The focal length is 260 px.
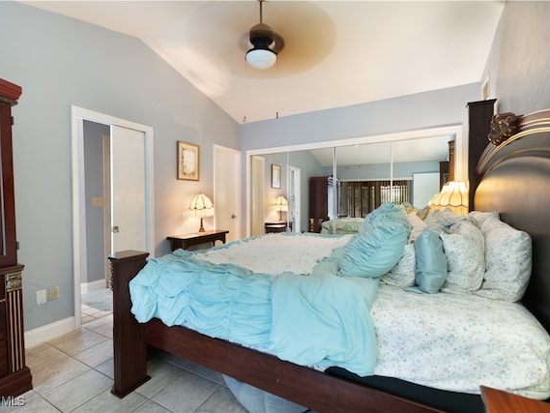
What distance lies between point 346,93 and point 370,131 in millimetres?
648

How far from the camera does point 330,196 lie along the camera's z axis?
436 centimetres

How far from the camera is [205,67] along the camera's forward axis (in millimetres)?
3523

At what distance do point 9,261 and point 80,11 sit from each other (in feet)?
7.74

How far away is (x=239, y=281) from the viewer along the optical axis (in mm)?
1451

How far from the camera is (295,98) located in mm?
3955

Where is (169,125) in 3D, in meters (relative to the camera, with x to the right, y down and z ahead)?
(-1.47, -1.13, 3.59)

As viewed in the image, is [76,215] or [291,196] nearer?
[76,215]

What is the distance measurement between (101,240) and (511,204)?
445 cm

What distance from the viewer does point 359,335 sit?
3.74 feet

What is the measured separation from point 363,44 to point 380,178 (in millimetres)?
1860

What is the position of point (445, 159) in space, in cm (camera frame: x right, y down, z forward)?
(226, -63, 353)

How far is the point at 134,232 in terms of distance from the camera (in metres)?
3.21

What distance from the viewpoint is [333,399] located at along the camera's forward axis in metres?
1.23

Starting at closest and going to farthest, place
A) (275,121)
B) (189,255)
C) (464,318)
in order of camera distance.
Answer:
(464,318)
(189,255)
(275,121)

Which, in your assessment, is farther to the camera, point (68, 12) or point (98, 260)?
point (98, 260)

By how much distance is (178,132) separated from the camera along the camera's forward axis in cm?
371

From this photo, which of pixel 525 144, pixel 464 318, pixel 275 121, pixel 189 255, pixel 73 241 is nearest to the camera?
pixel 464 318

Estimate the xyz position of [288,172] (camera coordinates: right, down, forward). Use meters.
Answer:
(0.24, -0.60, 4.67)

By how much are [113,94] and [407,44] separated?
10.6 ft

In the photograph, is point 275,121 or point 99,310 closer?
point 99,310

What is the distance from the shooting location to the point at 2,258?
156cm

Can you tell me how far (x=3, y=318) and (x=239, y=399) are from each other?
1.54m
